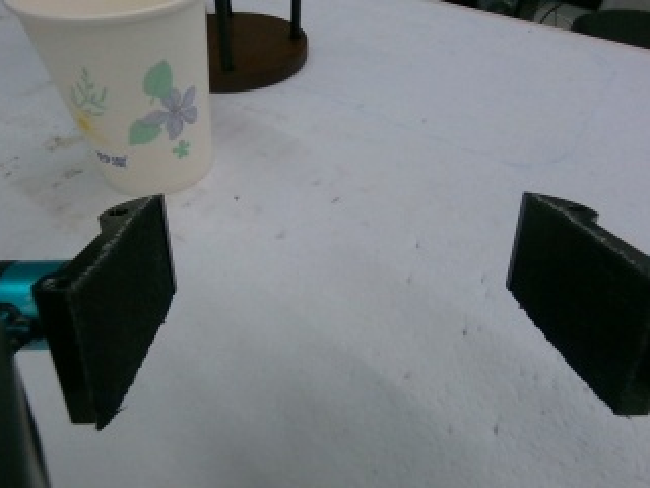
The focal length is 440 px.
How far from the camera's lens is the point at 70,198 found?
19.5 centimetres

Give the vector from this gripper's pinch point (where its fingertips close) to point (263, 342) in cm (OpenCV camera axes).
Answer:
(-2.5, 2.7, 3.6)

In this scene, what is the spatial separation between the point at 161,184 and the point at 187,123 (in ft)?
0.10

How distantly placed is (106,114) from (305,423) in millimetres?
132

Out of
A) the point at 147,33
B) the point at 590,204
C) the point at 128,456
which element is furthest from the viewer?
the point at 590,204

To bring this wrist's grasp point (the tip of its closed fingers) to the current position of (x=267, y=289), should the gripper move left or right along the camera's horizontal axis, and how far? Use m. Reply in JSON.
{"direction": "left", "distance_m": 0.026}

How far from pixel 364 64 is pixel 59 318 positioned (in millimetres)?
280

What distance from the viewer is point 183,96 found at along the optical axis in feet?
0.56

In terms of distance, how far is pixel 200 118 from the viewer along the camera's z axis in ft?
0.61

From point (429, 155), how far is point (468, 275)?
79 millimetres

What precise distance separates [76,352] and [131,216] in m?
0.03

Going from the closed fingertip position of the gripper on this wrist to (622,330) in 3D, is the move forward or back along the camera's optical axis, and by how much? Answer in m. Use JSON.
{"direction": "back", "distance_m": 0.035}

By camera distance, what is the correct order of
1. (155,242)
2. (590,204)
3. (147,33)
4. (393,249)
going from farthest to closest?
(590,204), (393,249), (147,33), (155,242)

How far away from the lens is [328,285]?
0.546ft

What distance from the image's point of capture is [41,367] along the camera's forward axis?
5.38 inches

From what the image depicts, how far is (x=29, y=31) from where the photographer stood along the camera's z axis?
0.14 meters

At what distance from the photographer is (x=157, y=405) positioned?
132mm

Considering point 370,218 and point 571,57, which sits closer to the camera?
point 370,218

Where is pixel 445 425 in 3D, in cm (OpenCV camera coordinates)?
(3.6, 5.4, 13.2)

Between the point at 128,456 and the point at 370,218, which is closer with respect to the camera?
the point at 128,456

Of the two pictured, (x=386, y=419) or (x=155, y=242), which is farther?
(x=386, y=419)

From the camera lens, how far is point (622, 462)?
128 mm

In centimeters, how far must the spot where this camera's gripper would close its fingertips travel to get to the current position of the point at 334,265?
6.1

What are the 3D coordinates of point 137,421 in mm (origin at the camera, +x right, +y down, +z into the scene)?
(-56, 53, 128)

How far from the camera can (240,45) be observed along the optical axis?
29.1 cm

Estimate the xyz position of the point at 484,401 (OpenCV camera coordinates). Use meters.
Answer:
(0.049, 0.049, 0.138)

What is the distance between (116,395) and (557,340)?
87 millimetres
